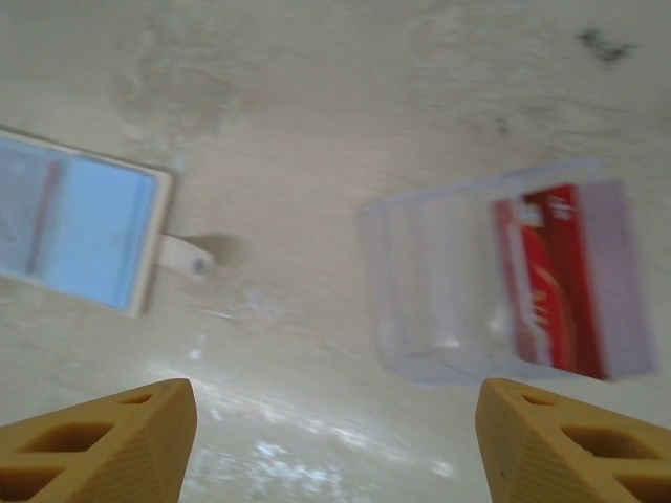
- How far into the scene is point (x=112, y=168), counting from the camera?
- Around 29.3cm.
- Kindly provide the distance between point (x=459, y=193) and point (x=256, y=280).
- Around 14.5cm.
- Point (x=402, y=285) is less than 10cm from camera, true? Yes or no?
- No.
- Depth to point (x=176, y=19), please.
- Around 28.6cm.
- From the camera, how far is point (x=472, y=122)?
- Around 25.8cm.
- Distance of point (x=256, y=280) from camera < 10cm? Yes or no?
- No.
- Is it more than 50cm from the camera to point (x=459, y=193)? Yes or no?
- No.
- how far point (x=472, y=122) from point (x=155, y=37)
- Around 22.6cm.
